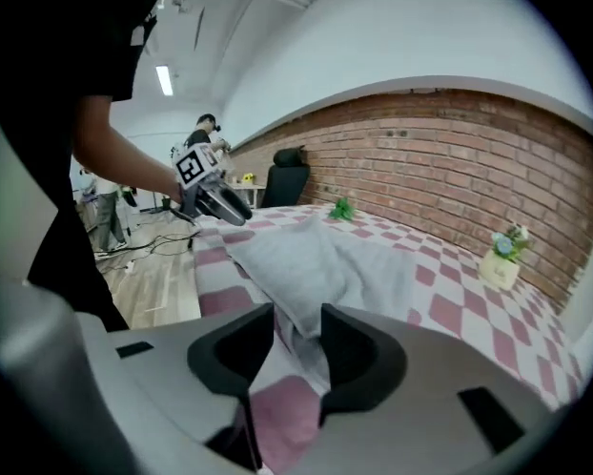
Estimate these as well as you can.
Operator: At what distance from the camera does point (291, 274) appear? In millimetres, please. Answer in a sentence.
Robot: Point (291, 274) is at a depth of 235 millimetres.
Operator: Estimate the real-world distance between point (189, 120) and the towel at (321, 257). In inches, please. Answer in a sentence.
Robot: The estimated distance from the towel at (321, 257) to point (189, 120) is 195.0 inches.
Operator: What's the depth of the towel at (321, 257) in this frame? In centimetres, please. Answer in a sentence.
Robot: The distance between the lens and the towel at (321, 257) is 28.8 centimetres.
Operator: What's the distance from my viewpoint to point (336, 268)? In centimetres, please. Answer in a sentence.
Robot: Along the camera's viewing axis, point (336, 268) is 25.6 centimetres out.
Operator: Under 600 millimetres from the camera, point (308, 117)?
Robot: No
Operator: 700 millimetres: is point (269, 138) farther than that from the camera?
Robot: Yes
